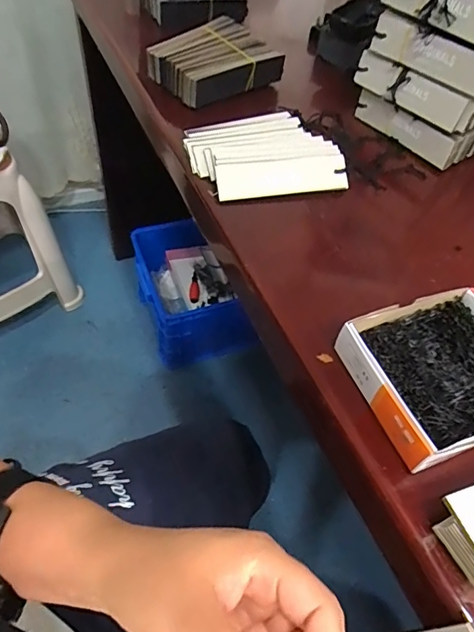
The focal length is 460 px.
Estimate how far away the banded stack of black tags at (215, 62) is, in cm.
54.7
